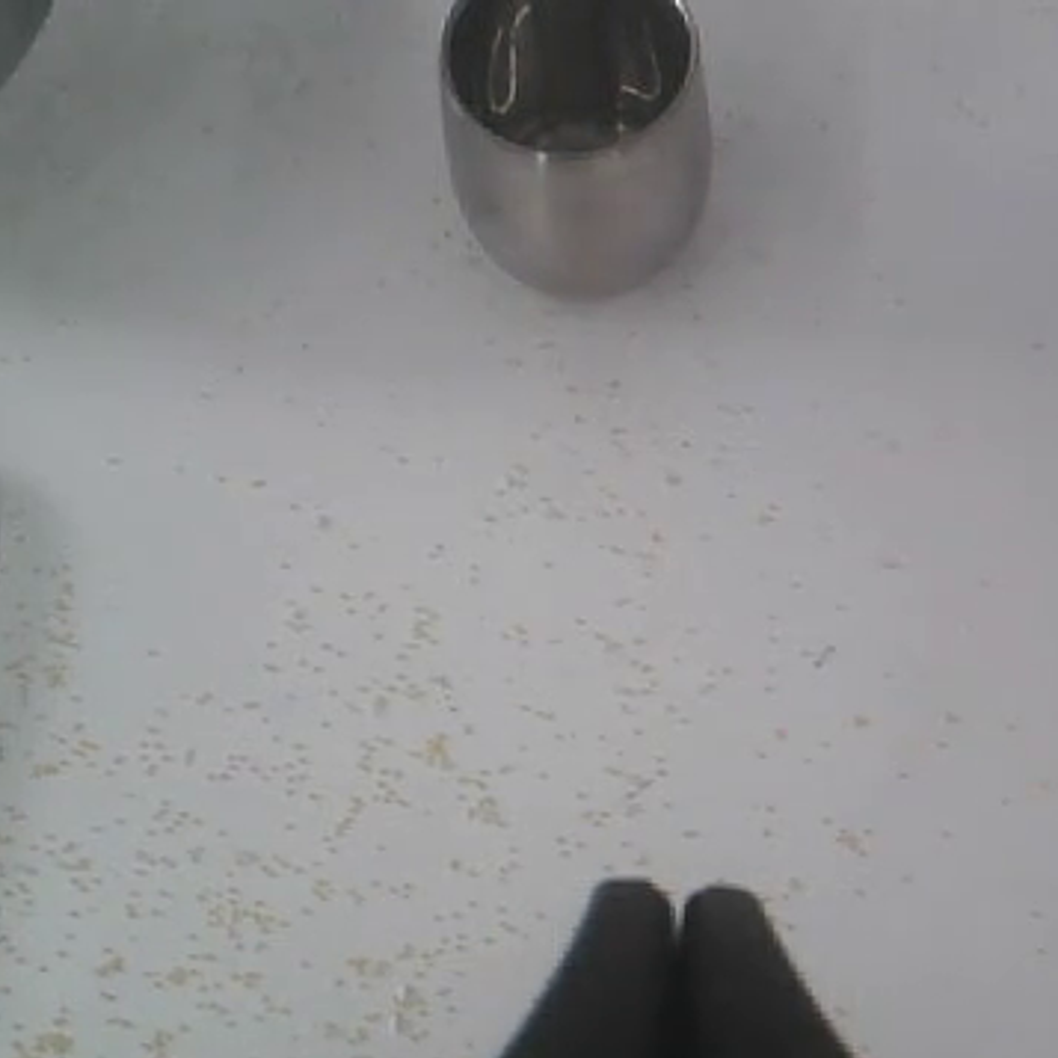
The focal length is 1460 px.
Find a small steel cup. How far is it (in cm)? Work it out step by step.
Location: (552, 185)
Edges: (448, 148), (709, 148)
Size in the image = 709 - 448 = 261 px
True size ≈ 7.5 cm
Depth = focal length × true size / size in the image = 1460 × 7.5 / 261 = 42.0 cm
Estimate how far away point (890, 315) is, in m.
0.457
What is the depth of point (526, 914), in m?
0.392
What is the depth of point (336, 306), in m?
0.460
